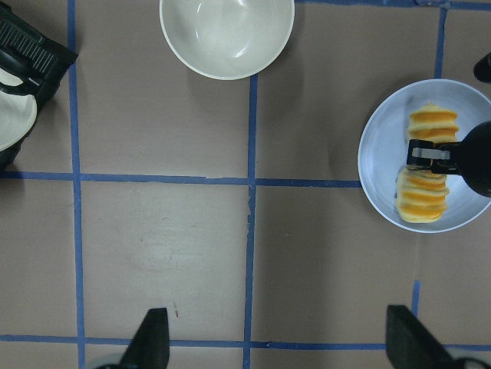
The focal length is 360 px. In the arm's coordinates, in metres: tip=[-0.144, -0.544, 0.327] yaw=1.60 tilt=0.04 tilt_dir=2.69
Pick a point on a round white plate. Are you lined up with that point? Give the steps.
Round white plate: at (382, 151)
Going straight down, the gripper lands at: (254, 207)
Gap right in the image ≈ 0.175 m
Gap up in the image ≈ 0.074 m
Image right, in the arm's axes = (cos(yaw), sin(yaw)) = (cos(1.60), sin(1.60)) = (-0.029, 1.000)
Image up, in the arm's axes = (-sin(yaw), cos(yaw)) = (-1.000, -0.029)
Move = gap right × image right + gap up × image up = 0.175 × (-0.029, 1.000) + 0.074 × (-1.000, -0.029) = (-0.079, 0.173) m
Goal = tip + move = (-0.144, -0.544) + (-0.079, 0.173) = (-0.223, -0.371) m
Distance to move = √((-0.079)² + 0.173²) = 0.190 m
Lined up (within 0.02 m)? 0.190 ≥ 0.02, so no
